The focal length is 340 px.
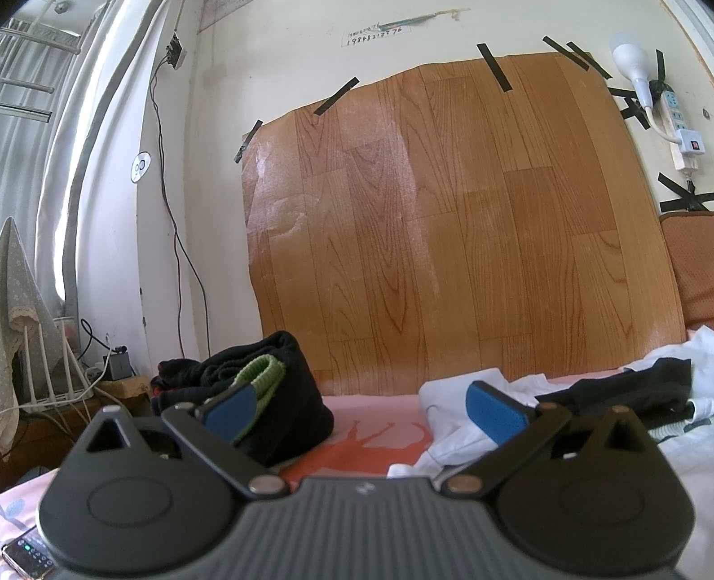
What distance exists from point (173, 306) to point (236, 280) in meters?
0.126

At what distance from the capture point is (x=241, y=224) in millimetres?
537

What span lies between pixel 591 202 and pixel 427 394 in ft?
1.191

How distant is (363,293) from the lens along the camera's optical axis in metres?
0.493

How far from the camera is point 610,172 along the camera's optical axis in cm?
38.1

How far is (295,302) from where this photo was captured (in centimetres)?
52.0

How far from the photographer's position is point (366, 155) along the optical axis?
46.9 cm

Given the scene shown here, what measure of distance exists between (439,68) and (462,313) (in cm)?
37.8

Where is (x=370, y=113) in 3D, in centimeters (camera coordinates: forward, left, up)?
(46.0, -1.9, 26.8)

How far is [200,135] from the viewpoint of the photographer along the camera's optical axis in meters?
0.550

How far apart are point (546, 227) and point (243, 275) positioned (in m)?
0.479

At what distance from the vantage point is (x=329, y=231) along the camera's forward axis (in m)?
0.495

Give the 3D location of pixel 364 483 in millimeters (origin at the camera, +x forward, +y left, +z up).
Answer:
(61, -1, -40)

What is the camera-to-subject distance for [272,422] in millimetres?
242

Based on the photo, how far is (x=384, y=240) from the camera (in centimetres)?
47.6

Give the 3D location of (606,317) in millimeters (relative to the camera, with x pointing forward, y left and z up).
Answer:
(403, -377, -37)

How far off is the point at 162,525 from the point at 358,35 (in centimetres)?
62.8

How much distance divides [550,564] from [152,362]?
563 millimetres
